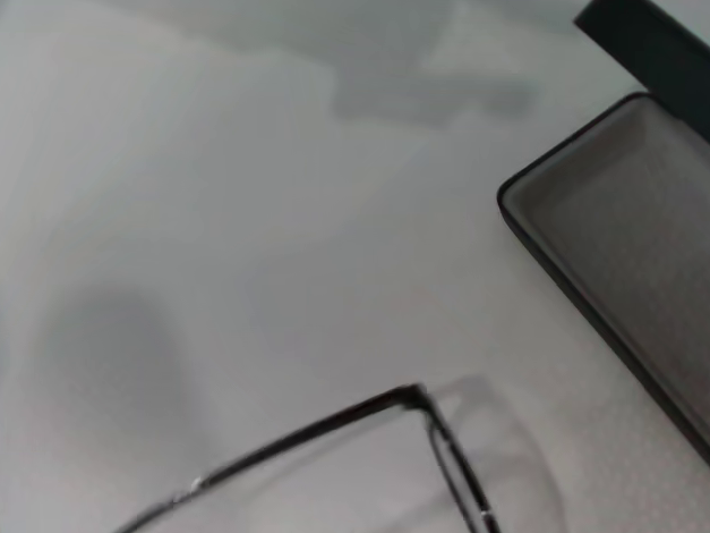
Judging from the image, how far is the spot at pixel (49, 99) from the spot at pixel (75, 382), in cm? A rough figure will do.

approximately 15 cm

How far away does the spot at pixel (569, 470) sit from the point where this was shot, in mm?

approximately 200 mm

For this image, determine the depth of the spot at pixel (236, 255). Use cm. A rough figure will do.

approximately 26 cm

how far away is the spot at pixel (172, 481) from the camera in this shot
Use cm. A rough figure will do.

approximately 24 cm

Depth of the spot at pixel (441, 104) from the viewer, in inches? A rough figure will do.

approximately 10 in

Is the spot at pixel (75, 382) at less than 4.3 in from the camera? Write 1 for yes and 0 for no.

0

